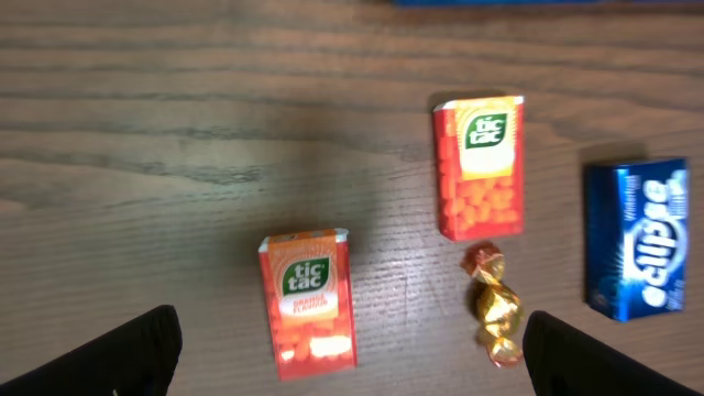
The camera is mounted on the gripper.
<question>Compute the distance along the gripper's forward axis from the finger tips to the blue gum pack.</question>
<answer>8.2 cm</answer>
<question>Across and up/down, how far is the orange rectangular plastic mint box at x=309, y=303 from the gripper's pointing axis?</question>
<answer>1.9 cm to the left, then 3.7 cm down</answer>
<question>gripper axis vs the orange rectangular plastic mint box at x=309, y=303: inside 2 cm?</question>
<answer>no</answer>
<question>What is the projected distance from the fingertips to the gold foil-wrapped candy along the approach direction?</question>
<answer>6.4 cm</answer>
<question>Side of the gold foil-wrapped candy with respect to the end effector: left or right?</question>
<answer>right</answer>
